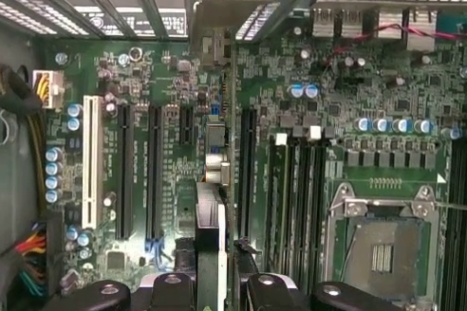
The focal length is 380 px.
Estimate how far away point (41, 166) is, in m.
0.248
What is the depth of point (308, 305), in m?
0.099
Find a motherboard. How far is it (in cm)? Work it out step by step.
Location: (345, 132)
Endpoints: (47, 169), (464, 179)
Size in the image = √((464 − 47)² + (179 − 169)²) = 417 px
Real size ≈ 27.7 cm
Distance from the camera = focal length × real size ÷ size in the image = 380 × 27.7 ÷ 417 = 25.2 cm
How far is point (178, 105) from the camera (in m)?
0.249
